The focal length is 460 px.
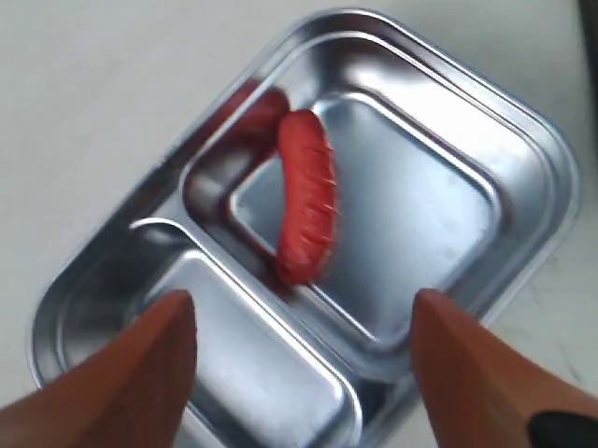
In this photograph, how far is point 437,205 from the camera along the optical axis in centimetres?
24.1

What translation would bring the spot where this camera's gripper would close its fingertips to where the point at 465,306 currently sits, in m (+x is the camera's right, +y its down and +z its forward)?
(0.069, 0.012, 0.076)

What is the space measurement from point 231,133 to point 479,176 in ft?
0.42

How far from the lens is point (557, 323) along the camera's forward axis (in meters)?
0.22

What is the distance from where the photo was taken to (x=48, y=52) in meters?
0.30

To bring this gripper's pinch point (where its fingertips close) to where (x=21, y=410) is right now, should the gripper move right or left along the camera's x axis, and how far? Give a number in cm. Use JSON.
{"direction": "left", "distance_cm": 4.1}

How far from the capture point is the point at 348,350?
216 millimetres

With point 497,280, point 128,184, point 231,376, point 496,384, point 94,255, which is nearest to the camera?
point 496,384

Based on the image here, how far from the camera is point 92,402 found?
0.07 m

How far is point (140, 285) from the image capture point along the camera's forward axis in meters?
0.25

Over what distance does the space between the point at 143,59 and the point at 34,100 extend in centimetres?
7.5

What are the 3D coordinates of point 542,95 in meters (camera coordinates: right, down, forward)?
(0.129, -0.057, 0.246)

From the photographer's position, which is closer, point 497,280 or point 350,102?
point 497,280

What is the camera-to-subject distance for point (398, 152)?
0.25 m

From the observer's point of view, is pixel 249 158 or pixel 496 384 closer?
pixel 496 384

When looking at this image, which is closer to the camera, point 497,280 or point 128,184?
point 497,280

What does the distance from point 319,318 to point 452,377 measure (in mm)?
137

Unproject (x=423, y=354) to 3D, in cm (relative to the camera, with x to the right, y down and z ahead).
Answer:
(3.0, 3.6, 10.9)

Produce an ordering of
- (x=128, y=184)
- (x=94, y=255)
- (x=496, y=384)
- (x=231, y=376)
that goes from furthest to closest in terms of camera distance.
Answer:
(x=128, y=184), (x=231, y=376), (x=94, y=255), (x=496, y=384)

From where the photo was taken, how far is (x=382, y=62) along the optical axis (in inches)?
8.77

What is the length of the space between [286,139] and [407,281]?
9.6 centimetres

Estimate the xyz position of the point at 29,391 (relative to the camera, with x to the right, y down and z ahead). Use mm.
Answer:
(-146, 103, 254)

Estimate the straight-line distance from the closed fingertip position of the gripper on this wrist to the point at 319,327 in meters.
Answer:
0.10

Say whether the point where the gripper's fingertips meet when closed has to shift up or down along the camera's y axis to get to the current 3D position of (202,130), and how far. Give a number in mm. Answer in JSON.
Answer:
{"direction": "up", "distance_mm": 65}

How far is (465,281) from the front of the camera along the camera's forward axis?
0.23 meters

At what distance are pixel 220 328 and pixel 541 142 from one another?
0.18m

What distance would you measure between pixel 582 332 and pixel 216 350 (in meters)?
0.18
